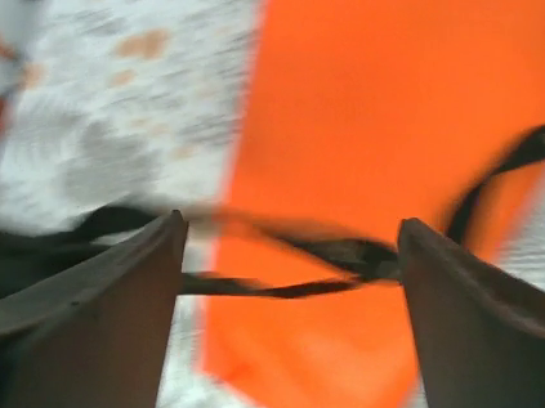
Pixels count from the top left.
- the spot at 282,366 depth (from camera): 15.2 inches
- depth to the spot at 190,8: 21.4 inches
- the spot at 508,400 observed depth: 3.0 inches
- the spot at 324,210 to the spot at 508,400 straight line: 12.5 inches
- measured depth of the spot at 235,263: 16.9 inches
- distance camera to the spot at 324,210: 15.4 inches
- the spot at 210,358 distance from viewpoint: 17.5 inches
